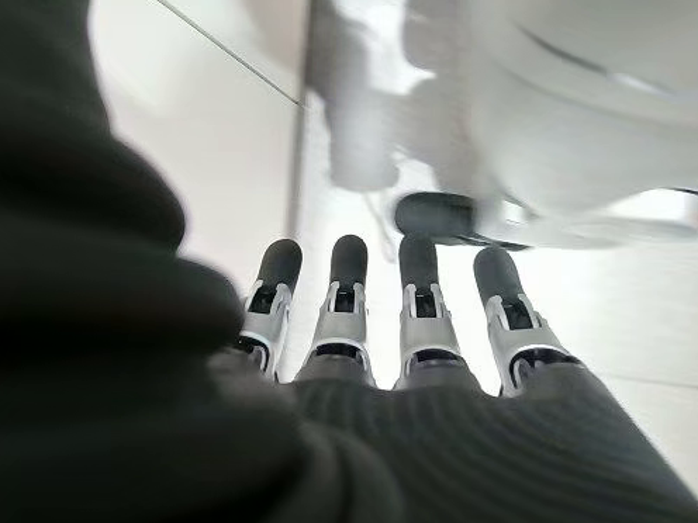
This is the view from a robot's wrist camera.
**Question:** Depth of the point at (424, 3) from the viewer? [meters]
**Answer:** The point at (424, 3) sits about 0.504 meters away.

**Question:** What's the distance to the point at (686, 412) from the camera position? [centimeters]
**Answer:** Close to 47.5 centimeters.

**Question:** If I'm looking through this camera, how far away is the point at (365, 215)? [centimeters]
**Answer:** I'd estimate 55.7 centimeters.

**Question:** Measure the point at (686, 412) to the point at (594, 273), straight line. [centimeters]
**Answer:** It's about 18.5 centimeters.

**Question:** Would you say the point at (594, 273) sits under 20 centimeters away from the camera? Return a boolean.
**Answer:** False

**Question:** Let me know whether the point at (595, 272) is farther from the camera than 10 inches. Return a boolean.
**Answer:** True

